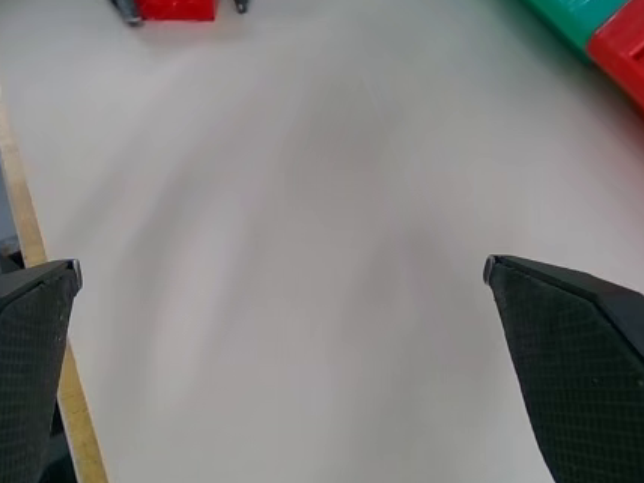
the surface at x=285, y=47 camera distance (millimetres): 243
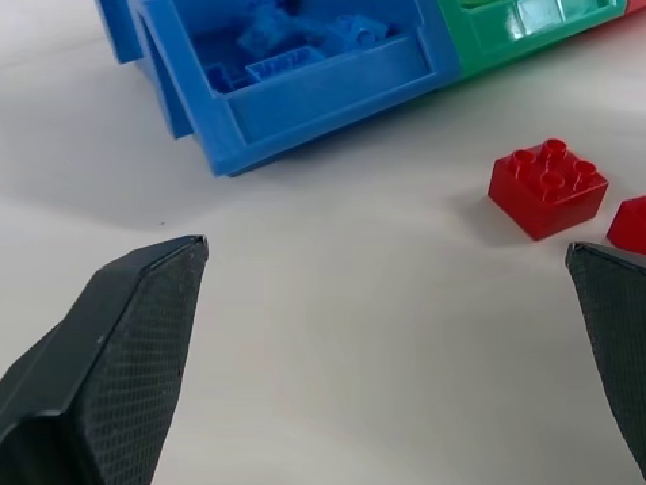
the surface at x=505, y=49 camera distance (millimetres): 267
